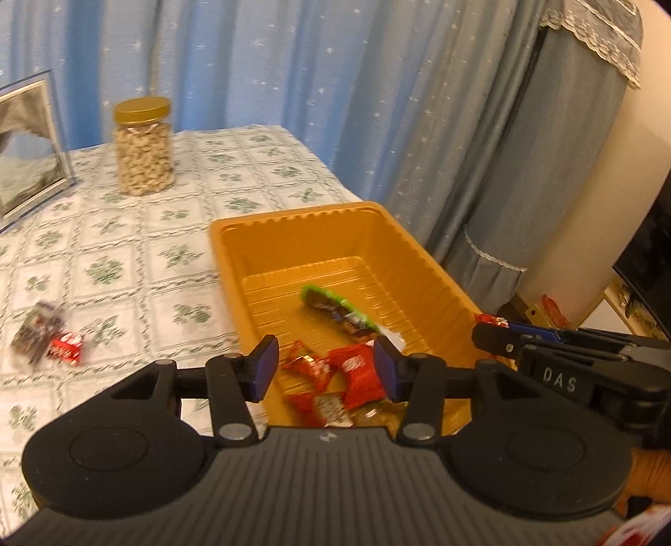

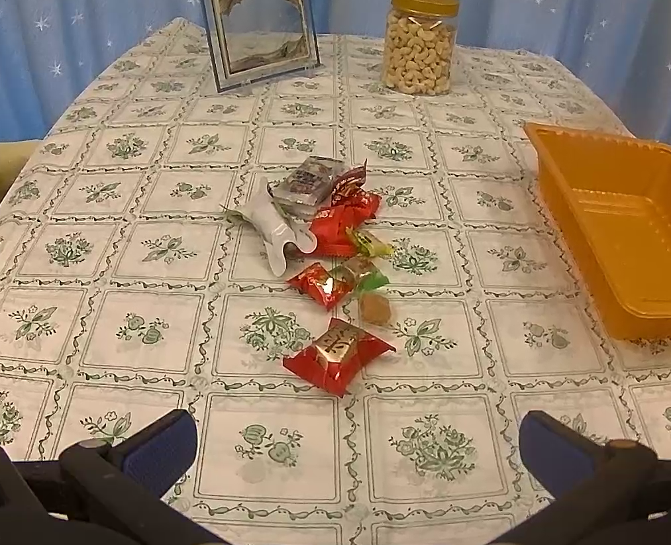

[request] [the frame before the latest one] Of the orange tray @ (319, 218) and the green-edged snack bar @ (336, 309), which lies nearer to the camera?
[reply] the green-edged snack bar
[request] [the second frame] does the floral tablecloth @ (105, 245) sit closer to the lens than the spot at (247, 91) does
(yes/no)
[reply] yes
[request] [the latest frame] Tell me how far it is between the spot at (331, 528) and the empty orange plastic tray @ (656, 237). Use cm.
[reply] Somewhere around 45 cm.
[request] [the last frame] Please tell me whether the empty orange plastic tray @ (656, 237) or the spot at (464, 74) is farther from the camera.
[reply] The spot at (464, 74) is further away.
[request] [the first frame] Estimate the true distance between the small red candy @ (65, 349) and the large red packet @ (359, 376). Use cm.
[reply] Straight line: 28 cm.
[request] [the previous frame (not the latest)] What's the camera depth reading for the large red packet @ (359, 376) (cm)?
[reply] Roughly 25 cm from the viewpoint.
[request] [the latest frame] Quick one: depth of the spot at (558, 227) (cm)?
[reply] Depth: 45 cm.
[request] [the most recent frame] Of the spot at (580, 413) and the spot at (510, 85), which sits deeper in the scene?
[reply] The spot at (510, 85) is more distant.
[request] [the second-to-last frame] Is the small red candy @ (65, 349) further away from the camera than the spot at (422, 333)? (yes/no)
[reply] no
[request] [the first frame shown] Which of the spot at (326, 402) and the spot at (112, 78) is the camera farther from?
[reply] The spot at (112, 78) is more distant.
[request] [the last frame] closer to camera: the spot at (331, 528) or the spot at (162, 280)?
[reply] The spot at (331, 528), by the look of it.
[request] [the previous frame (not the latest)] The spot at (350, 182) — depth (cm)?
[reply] Roughly 102 cm from the viewpoint.
